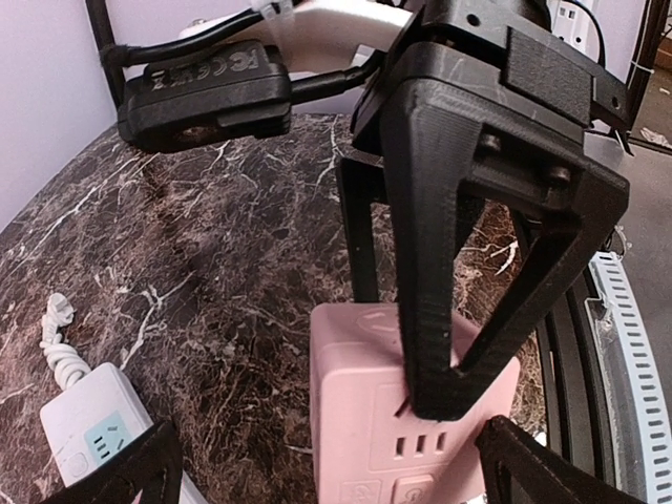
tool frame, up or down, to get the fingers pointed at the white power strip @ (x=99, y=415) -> Shift down.
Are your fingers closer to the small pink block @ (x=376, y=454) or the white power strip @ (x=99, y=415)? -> Go with the small pink block.
